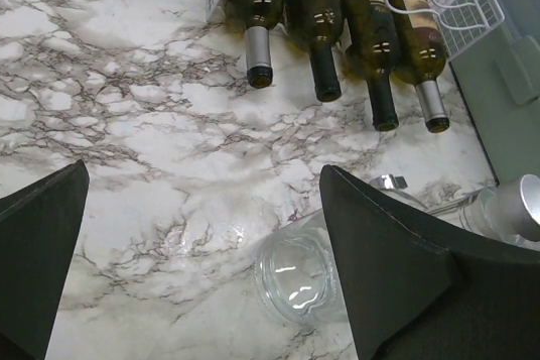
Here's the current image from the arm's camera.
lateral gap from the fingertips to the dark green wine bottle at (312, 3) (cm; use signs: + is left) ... -12
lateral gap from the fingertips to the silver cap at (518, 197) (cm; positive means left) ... -16
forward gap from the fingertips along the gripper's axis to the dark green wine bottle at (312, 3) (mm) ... 355
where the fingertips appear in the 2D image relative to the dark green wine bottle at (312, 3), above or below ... below
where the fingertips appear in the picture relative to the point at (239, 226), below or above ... above
